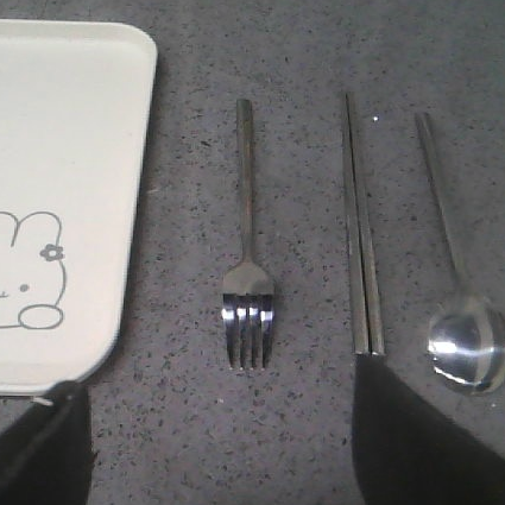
### Give me the side offset to the spoon, measured from the fingertips. [millimetres]
Close to 114 millimetres to the right.

### How far does the arm still need to advance before the fingertips are even with the spoon, in millimetres?
144 millimetres.

